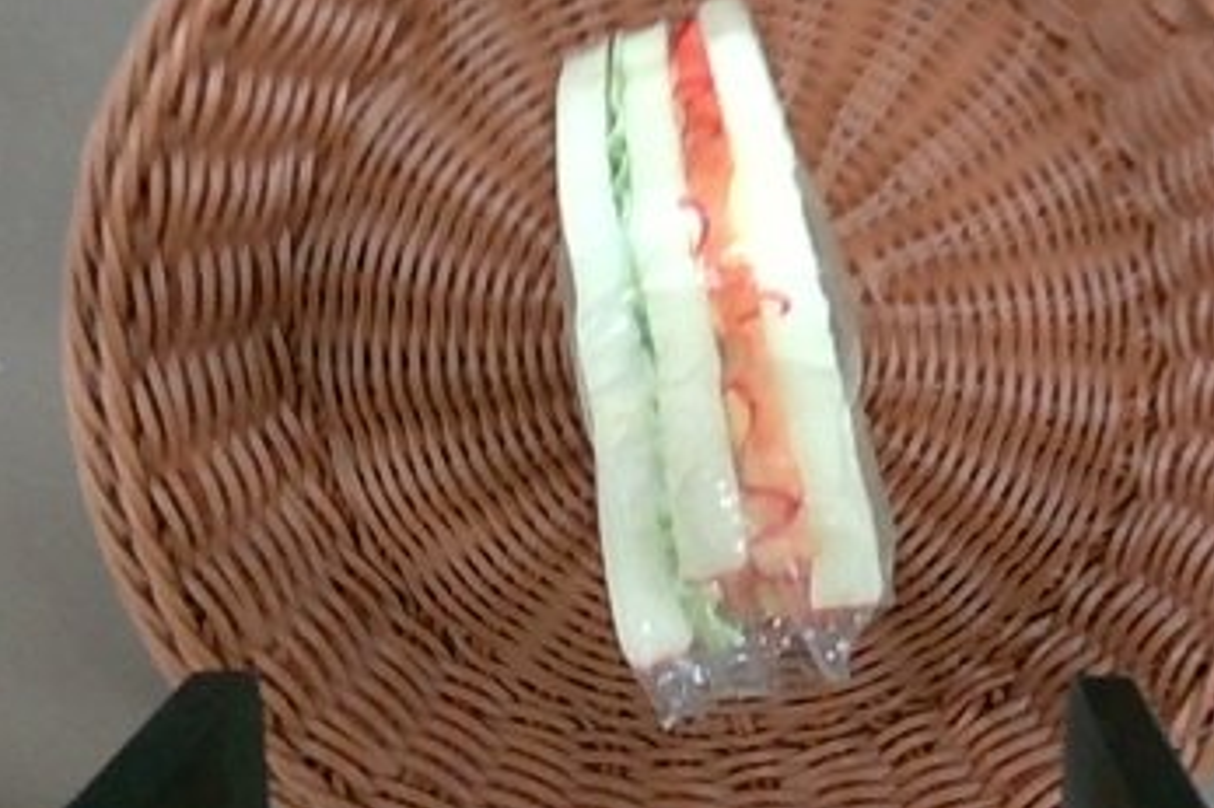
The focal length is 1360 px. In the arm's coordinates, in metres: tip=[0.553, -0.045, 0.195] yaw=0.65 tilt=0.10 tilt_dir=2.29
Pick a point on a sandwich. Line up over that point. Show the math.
Sandwich: pixel (715, 369)
Where the gripper would land: (706, 539)
Offset right in the image ≈ 0.001 m
Offset up in the image ≈ 0.028 m
Image right, in the arm's axes = (cos(yaw), sin(yaw)) = (cos(0.65), sin(0.65)) = (0.796, 0.605)
Image up, in the arm's axes = (-sin(yaw), cos(yaw)) = (-0.605, 0.796)
Move = offset right × image right + offset up × image up = 0.001 × (0.796, 0.605) + 0.028 × (-0.605, 0.796) = (-0.016, 0.023) m
Goal = tip + move = (0.553, -0.045) + (-0.016, 0.023) = (0.537, -0.022) m
Length of the move = √((-0.016)² + 0.023²) = 0.028 m
Lined up to begin with (within 0.02 m)? 0.028 ≥ 0.02, so no
